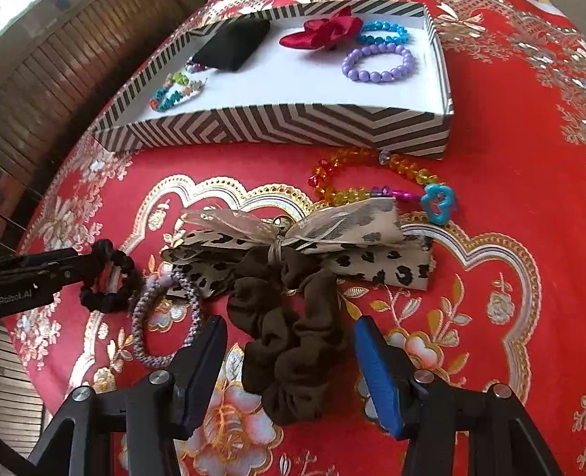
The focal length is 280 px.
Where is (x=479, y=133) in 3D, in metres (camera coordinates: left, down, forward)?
(-0.130, -0.074, 0.154)

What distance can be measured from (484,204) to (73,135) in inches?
26.01

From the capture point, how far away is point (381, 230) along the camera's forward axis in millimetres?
117

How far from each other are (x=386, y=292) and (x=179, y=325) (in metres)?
0.116

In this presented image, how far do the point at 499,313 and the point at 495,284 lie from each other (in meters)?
0.015

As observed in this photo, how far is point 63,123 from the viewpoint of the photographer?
38.9cm

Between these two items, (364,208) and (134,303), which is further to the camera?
(134,303)

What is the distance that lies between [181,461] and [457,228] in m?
0.200

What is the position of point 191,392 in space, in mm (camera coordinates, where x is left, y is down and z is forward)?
(29, 44, 68)

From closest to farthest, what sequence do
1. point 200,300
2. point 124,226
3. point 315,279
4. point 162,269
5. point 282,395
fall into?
point 282,395 < point 315,279 < point 200,300 < point 162,269 < point 124,226

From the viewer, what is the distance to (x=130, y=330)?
6.16 inches

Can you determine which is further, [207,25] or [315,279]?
[207,25]

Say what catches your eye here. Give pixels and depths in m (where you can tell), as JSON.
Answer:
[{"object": "black scrunchie", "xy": [124, 291], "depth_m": 0.162}, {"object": "orange bead bracelet", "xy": [356, 179]}, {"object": "lilac band", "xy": [152, 328]}, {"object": "brown scrunchie", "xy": [293, 347], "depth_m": 0.110}, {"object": "striped tray", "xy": [283, 129], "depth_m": 0.169}, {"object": "leopard bow", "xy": [320, 242], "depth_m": 0.127}]

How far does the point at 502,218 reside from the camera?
0.126 metres

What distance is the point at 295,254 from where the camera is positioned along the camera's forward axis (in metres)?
0.129

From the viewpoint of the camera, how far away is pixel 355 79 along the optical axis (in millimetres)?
200

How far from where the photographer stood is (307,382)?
0.098 metres

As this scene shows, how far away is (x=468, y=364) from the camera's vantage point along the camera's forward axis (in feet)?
0.334
